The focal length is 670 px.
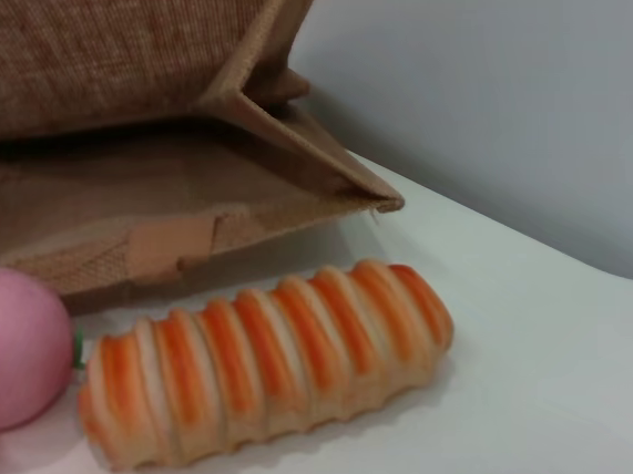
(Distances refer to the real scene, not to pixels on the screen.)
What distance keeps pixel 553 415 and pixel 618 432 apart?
0.027 meters

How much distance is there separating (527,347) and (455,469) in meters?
0.092

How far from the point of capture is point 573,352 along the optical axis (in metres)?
0.342

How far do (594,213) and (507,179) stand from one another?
0.067 m

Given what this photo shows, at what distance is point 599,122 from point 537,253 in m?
0.087

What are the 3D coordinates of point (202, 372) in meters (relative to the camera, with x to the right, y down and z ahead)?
(-0.044, 0.053, 0.262)

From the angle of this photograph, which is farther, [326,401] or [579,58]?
[579,58]

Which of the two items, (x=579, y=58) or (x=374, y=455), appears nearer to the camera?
(x=374, y=455)

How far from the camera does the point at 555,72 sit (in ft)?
1.377

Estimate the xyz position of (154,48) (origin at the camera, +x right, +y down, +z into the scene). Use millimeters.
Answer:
(-91, -106, 381)

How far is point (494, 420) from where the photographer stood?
30.2 cm

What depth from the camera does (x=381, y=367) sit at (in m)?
0.284

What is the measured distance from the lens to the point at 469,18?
45.6 centimetres

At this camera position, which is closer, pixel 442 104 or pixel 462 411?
pixel 462 411

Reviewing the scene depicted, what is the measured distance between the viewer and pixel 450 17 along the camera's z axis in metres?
0.468

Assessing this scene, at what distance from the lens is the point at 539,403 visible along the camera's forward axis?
0.311m

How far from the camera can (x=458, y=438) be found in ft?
0.960

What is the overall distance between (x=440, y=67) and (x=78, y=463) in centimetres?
35.7

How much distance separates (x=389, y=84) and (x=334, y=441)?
0.328 m

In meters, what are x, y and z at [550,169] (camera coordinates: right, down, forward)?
(0.155, -0.044, 0.446)

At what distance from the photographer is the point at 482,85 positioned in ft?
1.529
